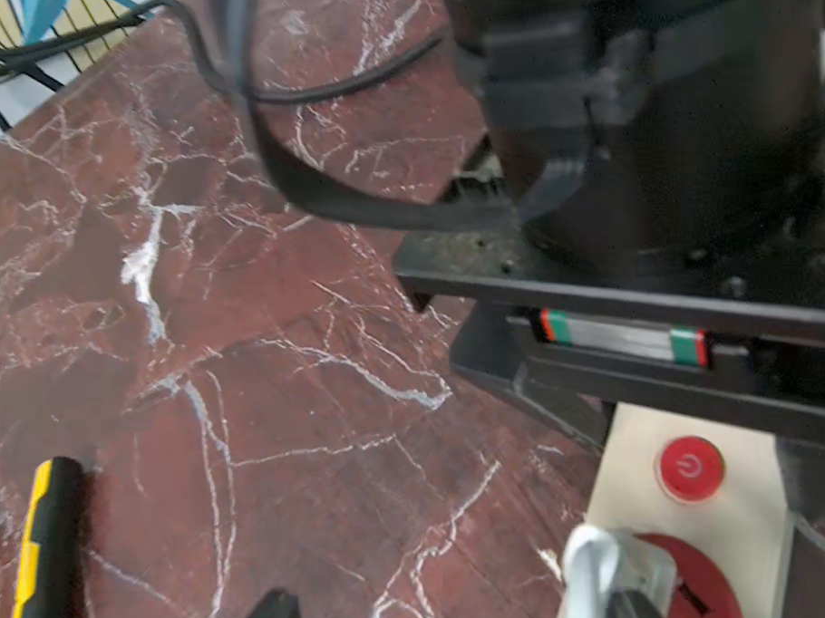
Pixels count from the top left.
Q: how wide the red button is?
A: 16 mm
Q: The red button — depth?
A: 158 mm
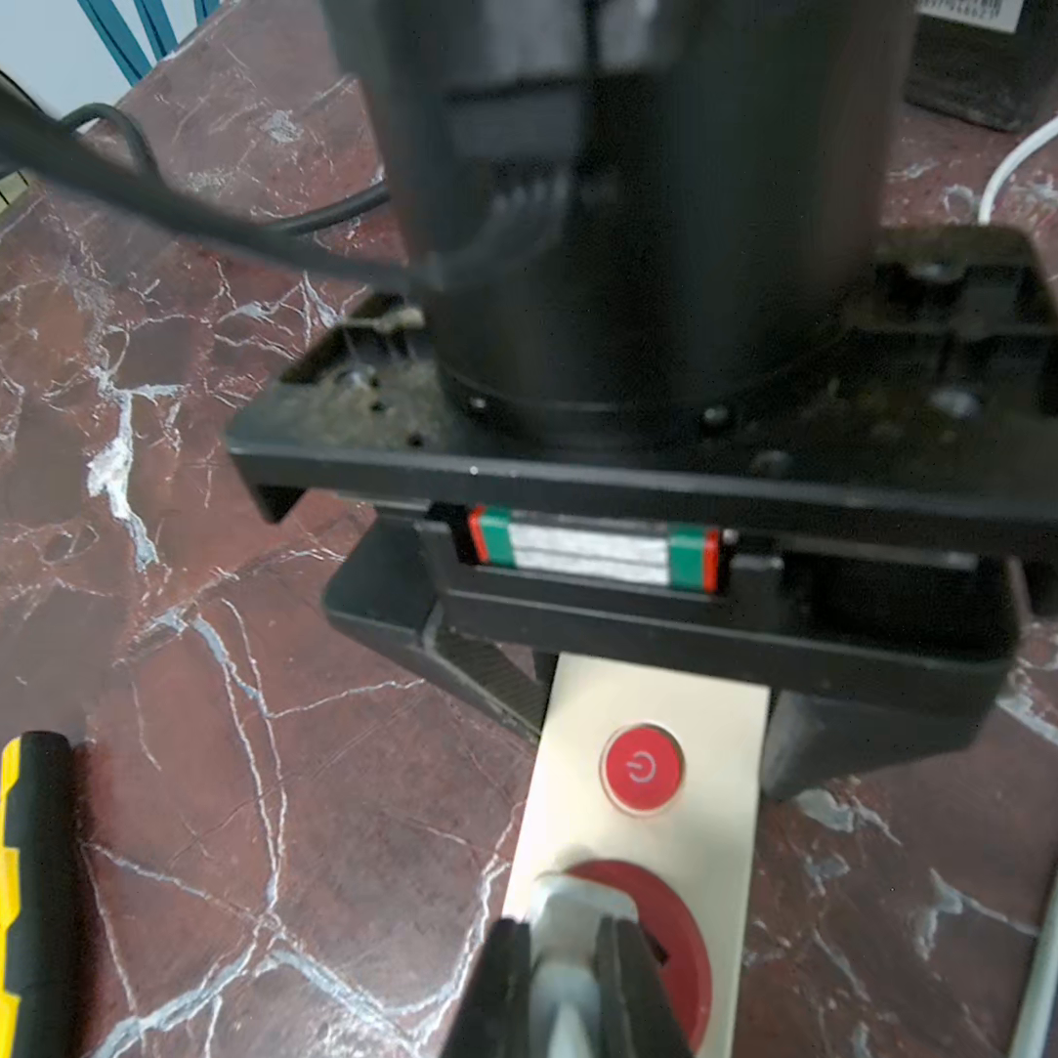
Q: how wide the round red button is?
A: 17 mm
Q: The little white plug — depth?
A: 103 mm
